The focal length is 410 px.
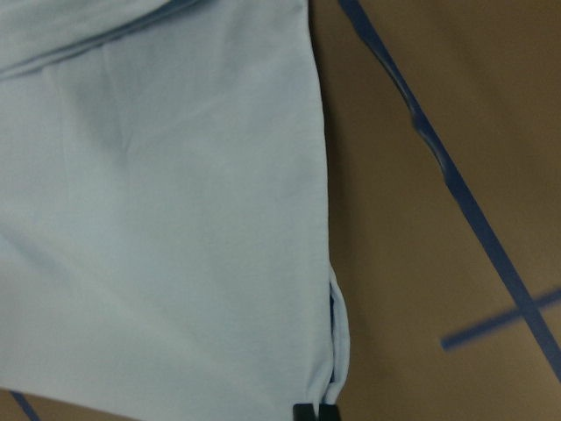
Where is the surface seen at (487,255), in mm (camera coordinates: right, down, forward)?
(133, 30, 261)

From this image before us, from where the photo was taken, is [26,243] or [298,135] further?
[26,243]

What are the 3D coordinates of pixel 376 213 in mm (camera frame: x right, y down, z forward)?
(62, 3, 265)

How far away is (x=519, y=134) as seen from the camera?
23.9cm

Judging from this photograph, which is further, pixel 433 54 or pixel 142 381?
pixel 142 381

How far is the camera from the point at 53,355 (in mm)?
320

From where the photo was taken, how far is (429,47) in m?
0.23

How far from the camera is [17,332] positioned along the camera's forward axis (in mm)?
324

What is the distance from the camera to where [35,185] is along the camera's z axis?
0.968 feet

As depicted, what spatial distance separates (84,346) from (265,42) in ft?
0.85

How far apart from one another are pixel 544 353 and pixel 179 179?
0.27 m

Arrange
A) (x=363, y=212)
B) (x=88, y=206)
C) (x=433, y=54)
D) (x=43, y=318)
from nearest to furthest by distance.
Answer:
(x=433, y=54), (x=363, y=212), (x=88, y=206), (x=43, y=318)

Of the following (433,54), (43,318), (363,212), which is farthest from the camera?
(43,318)

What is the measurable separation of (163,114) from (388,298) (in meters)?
0.20

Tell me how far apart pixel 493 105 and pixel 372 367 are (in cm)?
19.5

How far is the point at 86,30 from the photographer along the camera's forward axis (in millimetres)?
260

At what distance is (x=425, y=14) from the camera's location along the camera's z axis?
0.23m

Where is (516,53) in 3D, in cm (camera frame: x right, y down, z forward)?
(13.3, -8.8, 22.9)

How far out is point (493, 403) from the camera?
288 mm

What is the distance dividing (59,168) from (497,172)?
293 millimetres

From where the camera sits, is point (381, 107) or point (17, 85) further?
point (17, 85)

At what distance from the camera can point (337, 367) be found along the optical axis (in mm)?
186

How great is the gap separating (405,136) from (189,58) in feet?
0.47
